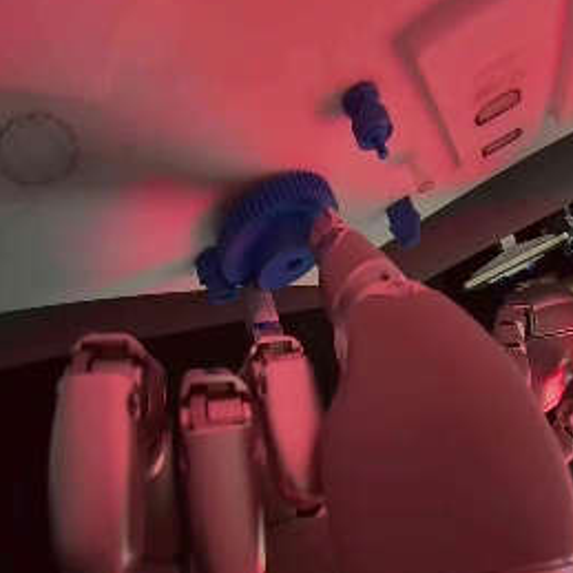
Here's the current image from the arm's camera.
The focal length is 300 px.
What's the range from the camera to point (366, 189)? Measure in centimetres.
About 16.2 centimetres.

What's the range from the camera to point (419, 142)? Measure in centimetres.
About 13.4 centimetres.

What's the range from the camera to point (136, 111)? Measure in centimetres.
About 7.5 centimetres.

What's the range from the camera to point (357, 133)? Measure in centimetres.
About 9.8 centimetres.

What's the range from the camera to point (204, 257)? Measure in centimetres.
About 15.8 centimetres.

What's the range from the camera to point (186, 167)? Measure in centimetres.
About 10.2 centimetres.

